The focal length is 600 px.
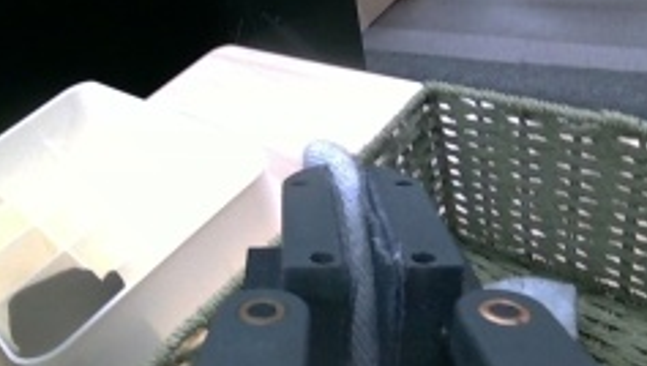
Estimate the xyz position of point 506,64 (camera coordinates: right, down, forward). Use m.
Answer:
(0.503, -0.329, 1.659)

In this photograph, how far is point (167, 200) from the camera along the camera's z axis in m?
0.47

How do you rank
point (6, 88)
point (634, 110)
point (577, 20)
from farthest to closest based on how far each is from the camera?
point (577, 20), point (634, 110), point (6, 88)

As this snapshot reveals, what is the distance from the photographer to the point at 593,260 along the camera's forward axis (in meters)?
0.33

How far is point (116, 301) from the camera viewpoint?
328 mm

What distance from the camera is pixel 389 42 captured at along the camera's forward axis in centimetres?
193.7

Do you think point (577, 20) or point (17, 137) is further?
point (577, 20)

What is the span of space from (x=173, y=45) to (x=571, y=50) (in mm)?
1060

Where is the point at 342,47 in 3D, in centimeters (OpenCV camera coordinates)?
(4.8, -35.5, 155.9)

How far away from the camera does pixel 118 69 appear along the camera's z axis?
4.674 ft

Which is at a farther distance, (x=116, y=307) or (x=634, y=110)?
(x=634, y=110)

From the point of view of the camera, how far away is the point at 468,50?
176.6cm

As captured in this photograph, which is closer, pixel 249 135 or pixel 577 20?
pixel 249 135

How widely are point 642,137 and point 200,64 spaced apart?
538mm

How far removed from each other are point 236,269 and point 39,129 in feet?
0.94

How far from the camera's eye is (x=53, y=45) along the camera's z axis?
4.228 feet

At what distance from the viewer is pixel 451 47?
180.0 cm

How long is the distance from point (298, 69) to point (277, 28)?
1046 mm

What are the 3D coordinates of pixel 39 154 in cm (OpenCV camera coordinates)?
(-27.3, -2.8, 55.5)

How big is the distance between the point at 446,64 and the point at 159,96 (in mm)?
1228

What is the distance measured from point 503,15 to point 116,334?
176.0cm

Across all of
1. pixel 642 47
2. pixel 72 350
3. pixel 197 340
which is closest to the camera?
pixel 197 340

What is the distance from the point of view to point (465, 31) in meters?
1.85
